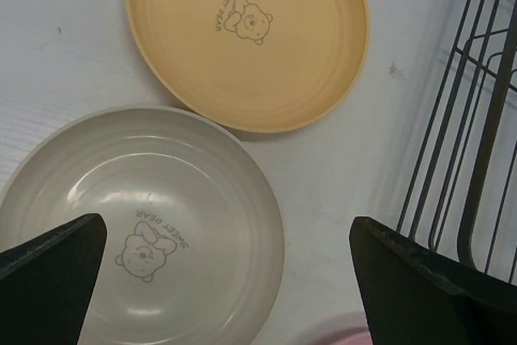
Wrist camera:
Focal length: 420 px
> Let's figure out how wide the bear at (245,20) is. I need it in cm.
Just about 3.5 centimeters.
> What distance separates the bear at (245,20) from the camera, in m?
0.341 meters from the camera.
